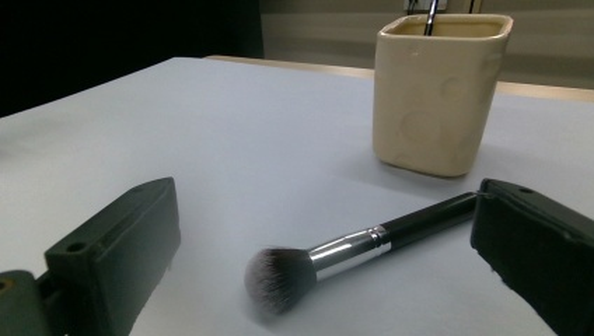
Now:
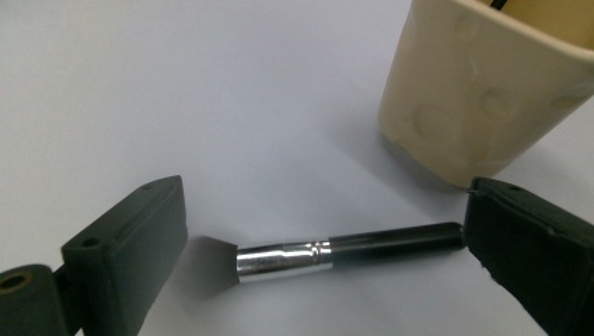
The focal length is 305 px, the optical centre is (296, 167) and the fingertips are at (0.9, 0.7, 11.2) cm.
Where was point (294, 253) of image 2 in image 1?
[357, 239]
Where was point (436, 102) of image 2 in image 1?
[414, 107]
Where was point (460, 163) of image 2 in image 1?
[445, 154]
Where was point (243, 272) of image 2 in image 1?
[319, 266]
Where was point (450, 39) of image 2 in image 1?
[409, 60]
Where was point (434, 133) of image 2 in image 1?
[421, 133]
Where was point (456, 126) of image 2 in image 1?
[433, 119]
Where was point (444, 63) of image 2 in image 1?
[410, 76]
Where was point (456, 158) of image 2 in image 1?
[441, 151]
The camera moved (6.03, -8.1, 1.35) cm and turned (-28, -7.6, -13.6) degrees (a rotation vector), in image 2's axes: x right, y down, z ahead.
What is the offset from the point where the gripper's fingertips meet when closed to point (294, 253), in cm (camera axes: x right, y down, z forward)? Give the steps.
In image 1: (357, 239)
Lens distortion: small
Corrected for the turn = (357, 239) rotated by (28, 7.6, 13.6) degrees = (399, 106)
Parallax in y = 106 − 253 = -147 px
Pixels from centre = 106 − 167 = -61 px
Depth = (focal length × move down − pixels from centre × move ahead) ÷ parallax = (305 × (-8.1) − (-61) × 1.35) ÷ (-147) = (-2470.5 − (-82.35)) ÷ (-147) = -2388.15 ÷ (-147) = 16.2 cm
Right of the camera = (x − centre x) × depth ÷ focal length = (294 − 296) × 16.2 ÷ 305 = -0.1 cm
Down from the camera = (y − centre y) × depth ÷ focal length = (253 − 167) × 16.2 ÷ 305 = 4.6 cm
From the fingertips = (right, down, depth) − fingertips = (-0.1, 4.6, 16.2) − (0.9, 0.7, 11.2) = (-1.0, 3.9, 5.0) cm
Is that point where the fingertips would close? no
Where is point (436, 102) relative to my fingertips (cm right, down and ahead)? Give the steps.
In image 1: (414, 107)
Lens distortion: small
Corrected for the turn = (414, 107) rotated by (28, 7.6, 13.6) degrees = (536, -42)
Parallax in y = -42 − 102 = -144 px
Pixels from centre = -42 − 167 = -209 px
Depth = (focal length × move down − pixels from centre × move ahead) ÷ parallax = (305 × (-8.1) − (-209) × 1.35) ÷ (-144) = (-2470.5 − (-282.15)) ÷ (-144) = -2188.35 ÷ (-144) = 15.2 cm
Right of the camera = (x − centre x) × depth ÷ focal length = (436 − 296) × 15.2 ÷ 305 = 7.0 cm
Down from the camera = (y − centre y) × depth ÷ focal length = (102 − 167) × 15.2 ÷ 305 = -3.2 cm
From the fingertips = (right, down, depth) − fingertips = (7.0, -3.2, 15.2) − (0.9, 0.7, 11.2) = (6.1, -3.9, 4.0) cm
Is that point where the fingertips would close? no
